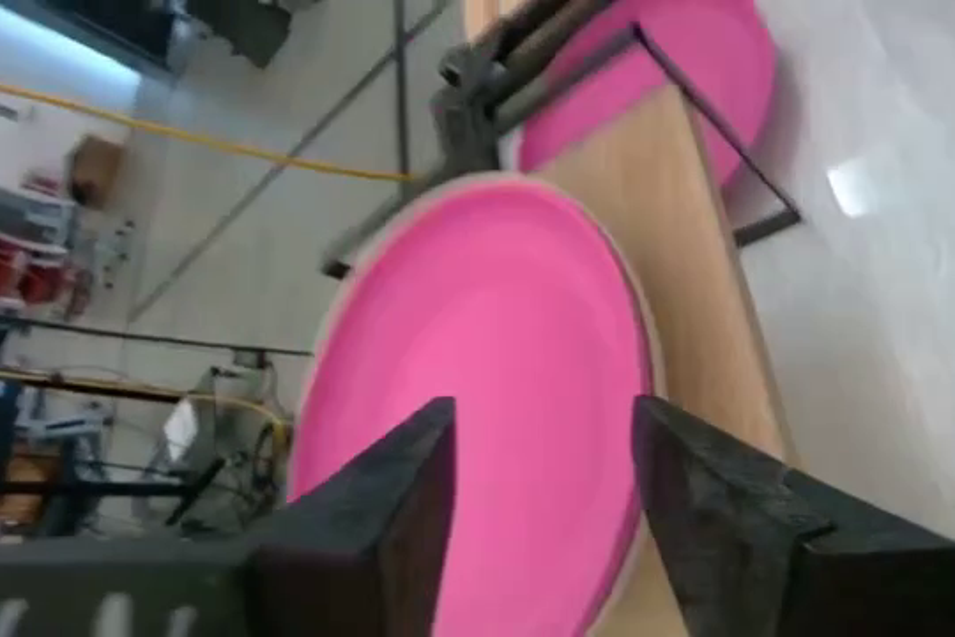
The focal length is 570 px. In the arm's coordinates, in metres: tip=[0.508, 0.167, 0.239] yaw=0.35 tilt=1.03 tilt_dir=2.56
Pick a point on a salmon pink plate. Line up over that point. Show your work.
Salmon pink plate: at (488, 317)
Spot straight below the gripper: (876, 505)
Error right in the picture ≈ -0.061 m
Error up in the picture ≈ 0.054 m
Picture right, in the arm's axes = (cos(yaw), sin(yaw)) = (cos(0.35), sin(0.35)) = (0.939, 0.343)
Picture up, in the arm's axes = (-sin(yaw), cos(yaw)) = (-0.343, 0.939)
Move = error right · picture right + error up · picture up = -0.061 · (0.939, 0.343) + 0.054 · (-0.343, 0.939) = (-0.076, 0.030) m
New position = tip + move = (0.508, 0.167) + (-0.076, 0.030) = (0.432, 0.197) m
Length of the move = √((-0.076)² + 0.030²) = 0.082 m
Lined up to begin with (within 0.02 m)? 0.082 ≥ 0.02, so no
